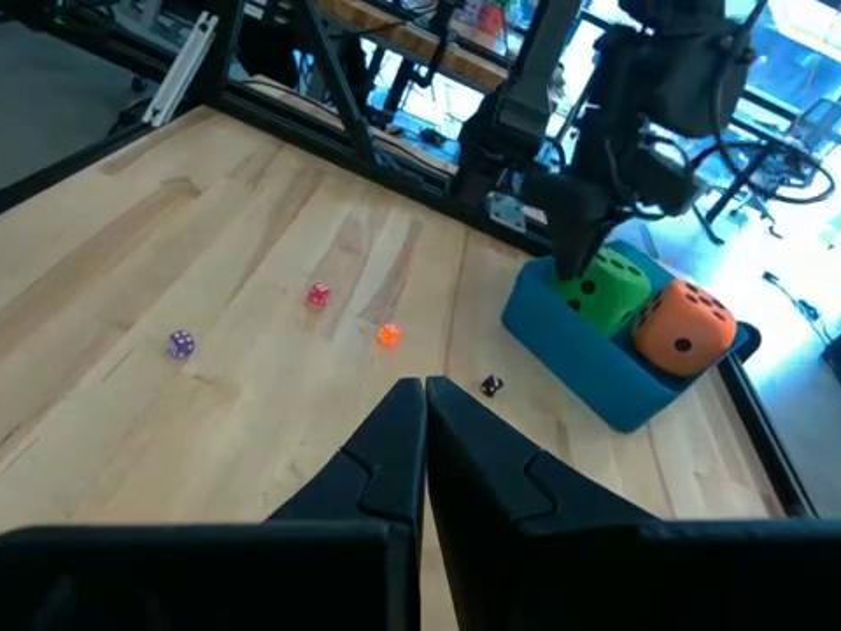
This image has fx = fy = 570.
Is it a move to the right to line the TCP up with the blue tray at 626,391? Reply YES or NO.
YES.
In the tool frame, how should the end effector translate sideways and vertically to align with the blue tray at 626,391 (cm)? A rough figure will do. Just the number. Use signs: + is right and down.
[21, 19]
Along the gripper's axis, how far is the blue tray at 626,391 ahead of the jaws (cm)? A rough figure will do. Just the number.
35
